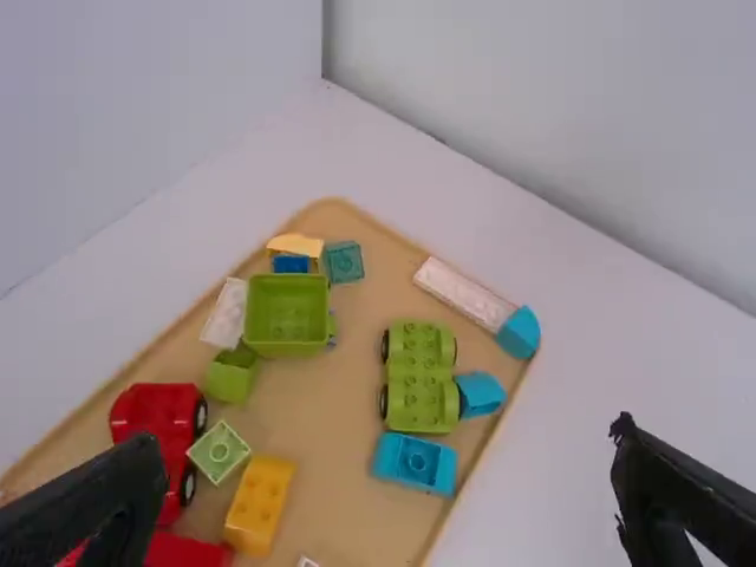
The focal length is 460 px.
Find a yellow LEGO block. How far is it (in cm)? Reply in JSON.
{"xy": [258, 502], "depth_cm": 30.8}
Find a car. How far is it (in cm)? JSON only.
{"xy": [163, 410], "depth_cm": 32.5}
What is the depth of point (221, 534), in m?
0.313
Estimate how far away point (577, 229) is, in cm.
52.1
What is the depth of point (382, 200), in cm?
50.5
